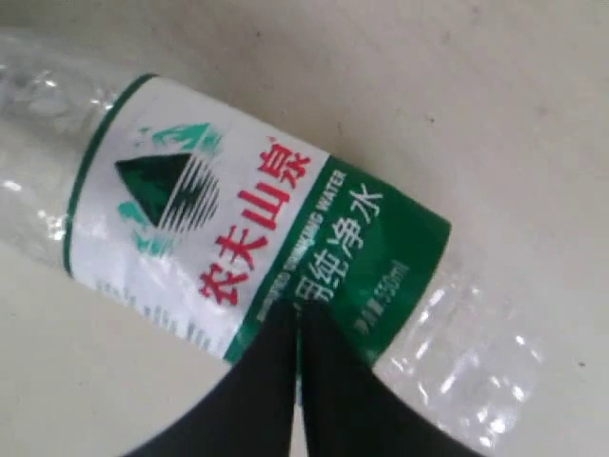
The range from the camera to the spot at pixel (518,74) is 13 cm.
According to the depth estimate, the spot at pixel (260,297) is 11 cm from the camera.
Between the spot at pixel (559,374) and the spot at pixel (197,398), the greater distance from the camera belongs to the spot at pixel (197,398).
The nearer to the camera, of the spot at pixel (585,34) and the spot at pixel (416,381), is the spot at pixel (585,34).
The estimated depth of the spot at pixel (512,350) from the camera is 16 cm.
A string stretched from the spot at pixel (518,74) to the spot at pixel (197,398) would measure 17 cm.
